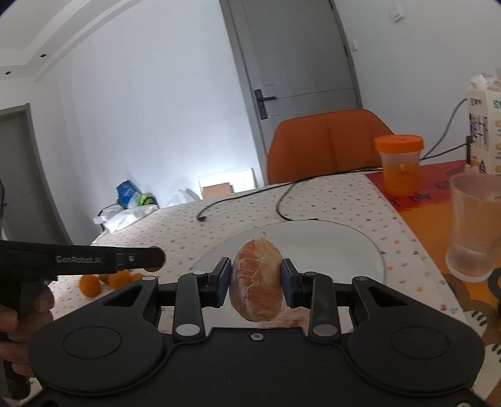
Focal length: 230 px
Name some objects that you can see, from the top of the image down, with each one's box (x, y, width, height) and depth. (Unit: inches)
1. gray door: [229, 0, 131, 151], 57.2 in
2. orange chair: [267, 110, 126, 74], 30.0 in
3. orange-lidded plastic jar: [375, 135, 49, 61], 13.8 in
4. blue snack bag: [116, 180, 25, 28], 71.4 in
5. white plastic bag: [167, 189, 28, 18], 69.5 in
6. white plastic bag: [103, 205, 55, 28], 22.9 in
7. white round plate: [193, 220, 192, 112], 9.8 in
8. orange fruit: [108, 270, 23, 20], 11.4 in
9. orange fruit: [79, 275, 22, 22], 11.3 in

